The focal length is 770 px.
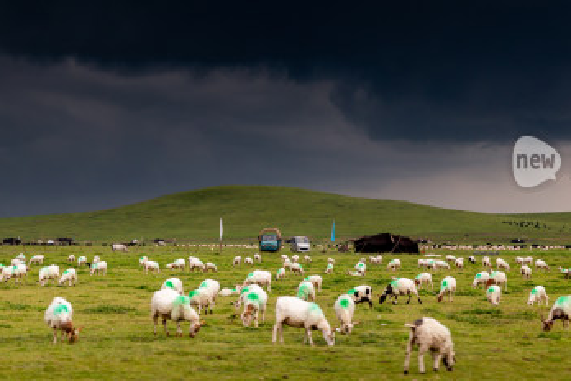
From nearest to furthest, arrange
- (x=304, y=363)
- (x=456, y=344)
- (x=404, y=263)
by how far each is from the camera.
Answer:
(x=304, y=363)
(x=456, y=344)
(x=404, y=263)

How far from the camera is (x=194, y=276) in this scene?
5718cm

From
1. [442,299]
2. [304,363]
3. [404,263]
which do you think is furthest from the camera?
[404,263]

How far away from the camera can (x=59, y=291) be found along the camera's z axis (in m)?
43.1

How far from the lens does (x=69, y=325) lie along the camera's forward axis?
2408 cm

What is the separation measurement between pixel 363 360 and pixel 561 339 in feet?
30.6

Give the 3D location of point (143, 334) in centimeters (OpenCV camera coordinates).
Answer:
(-482, 485, 2594)

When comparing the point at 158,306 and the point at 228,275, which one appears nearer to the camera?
the point at 158,306

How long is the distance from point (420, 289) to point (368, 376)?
2959cm

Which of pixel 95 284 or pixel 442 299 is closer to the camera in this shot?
pixel 442 299

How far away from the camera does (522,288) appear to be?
48.8 m

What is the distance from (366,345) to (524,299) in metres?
21.1

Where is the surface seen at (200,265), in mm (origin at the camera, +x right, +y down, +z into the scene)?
(-7299, 6390, 65768)

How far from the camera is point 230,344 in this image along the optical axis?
77.8 feet

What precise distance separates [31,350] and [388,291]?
20.8m

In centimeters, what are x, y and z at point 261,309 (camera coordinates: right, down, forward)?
(-95, 446, 2913)

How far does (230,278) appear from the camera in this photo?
54.1 meters

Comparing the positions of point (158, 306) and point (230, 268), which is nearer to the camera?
point (158, 306)

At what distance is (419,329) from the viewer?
756 inches

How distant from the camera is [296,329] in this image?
1121 inches

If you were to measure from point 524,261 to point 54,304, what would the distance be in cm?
5714

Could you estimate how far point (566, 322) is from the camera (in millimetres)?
31469

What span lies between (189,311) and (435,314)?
42.2ft
